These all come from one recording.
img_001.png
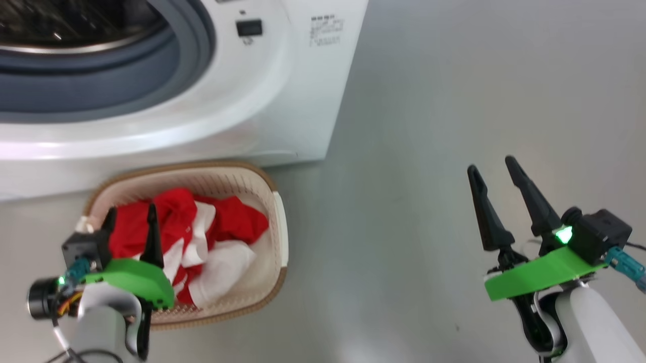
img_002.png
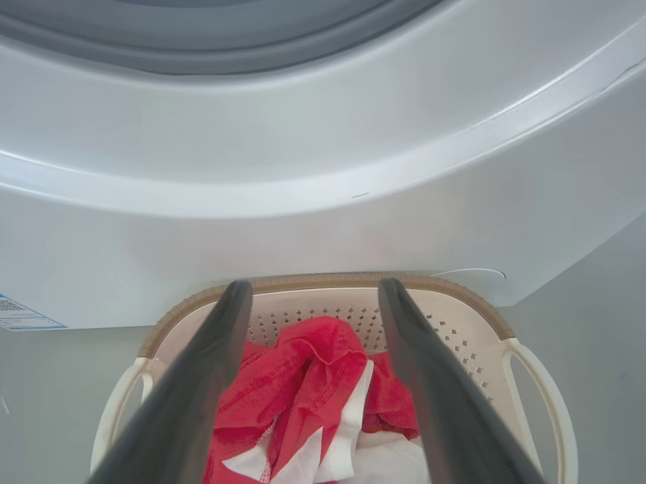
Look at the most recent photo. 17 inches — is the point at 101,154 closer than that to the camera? Yep
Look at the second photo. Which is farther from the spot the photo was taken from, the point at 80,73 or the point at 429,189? The point at 429,189
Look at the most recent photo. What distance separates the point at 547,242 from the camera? 11.7 inches
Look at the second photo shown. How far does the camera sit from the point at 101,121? 6.7 inches
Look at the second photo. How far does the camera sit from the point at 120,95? 6.3 inches
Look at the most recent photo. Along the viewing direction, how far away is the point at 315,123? 7.4 inches
